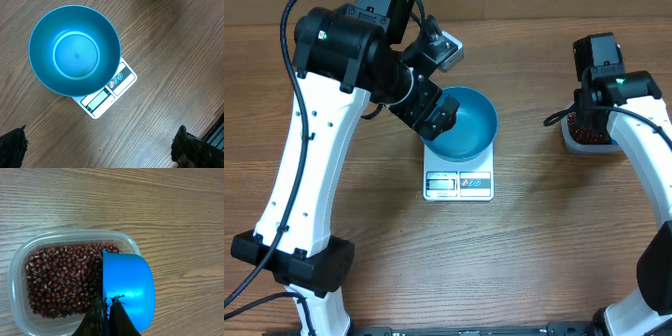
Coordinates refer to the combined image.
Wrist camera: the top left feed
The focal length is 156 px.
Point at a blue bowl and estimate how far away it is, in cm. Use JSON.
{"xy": [74, 51], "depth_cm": 34.3}
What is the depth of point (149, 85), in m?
0.412
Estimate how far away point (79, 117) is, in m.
0.389
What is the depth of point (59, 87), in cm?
30.4
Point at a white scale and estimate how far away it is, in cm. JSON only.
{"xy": [109, 89], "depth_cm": 37.9}
